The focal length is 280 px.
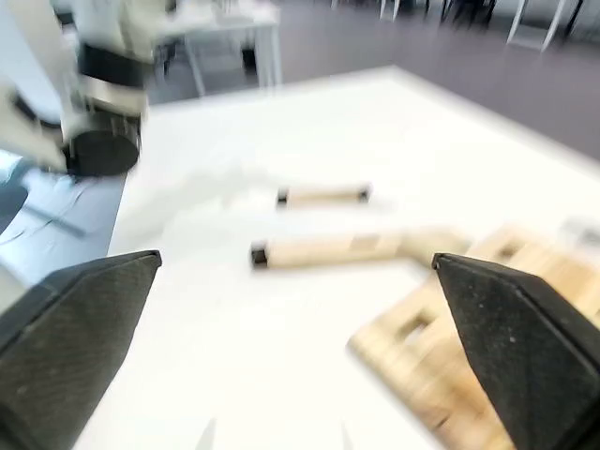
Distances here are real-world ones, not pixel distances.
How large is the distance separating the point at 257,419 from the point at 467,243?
284mm

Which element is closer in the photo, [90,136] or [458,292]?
[458,292]

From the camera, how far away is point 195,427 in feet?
0.720

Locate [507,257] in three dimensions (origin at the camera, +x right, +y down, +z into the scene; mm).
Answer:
(222, 17, 302)

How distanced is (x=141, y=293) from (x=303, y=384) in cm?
18.4

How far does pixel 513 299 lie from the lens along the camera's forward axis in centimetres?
6.4

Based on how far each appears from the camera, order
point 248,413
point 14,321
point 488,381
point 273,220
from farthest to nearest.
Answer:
point 273,220 → point 248,413 → point 488,381 → point 14,321

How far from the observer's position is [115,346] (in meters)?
0.076

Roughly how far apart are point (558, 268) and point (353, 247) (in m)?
0.190

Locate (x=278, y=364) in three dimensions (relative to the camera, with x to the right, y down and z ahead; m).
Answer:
(-0.017, 0.106, 0.247)

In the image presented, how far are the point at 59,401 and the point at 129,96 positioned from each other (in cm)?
30.3

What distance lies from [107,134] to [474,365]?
0.328 metres

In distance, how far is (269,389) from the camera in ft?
0.767

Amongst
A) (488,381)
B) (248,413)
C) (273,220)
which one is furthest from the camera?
(273,220)

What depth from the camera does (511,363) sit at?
6.5 centimetres

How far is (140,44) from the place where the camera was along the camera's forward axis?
26.1cm

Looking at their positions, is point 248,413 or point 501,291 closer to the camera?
point 501,291

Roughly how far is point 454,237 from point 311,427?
0.252m

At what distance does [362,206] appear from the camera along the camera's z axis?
15.55 inches

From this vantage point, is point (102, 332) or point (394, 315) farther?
point (394, 315)

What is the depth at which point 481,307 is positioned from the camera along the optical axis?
0.075 meters

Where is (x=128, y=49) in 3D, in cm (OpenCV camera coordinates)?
(-15.5, -17.6, 25.8)

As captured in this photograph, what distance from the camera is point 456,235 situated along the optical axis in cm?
33.5
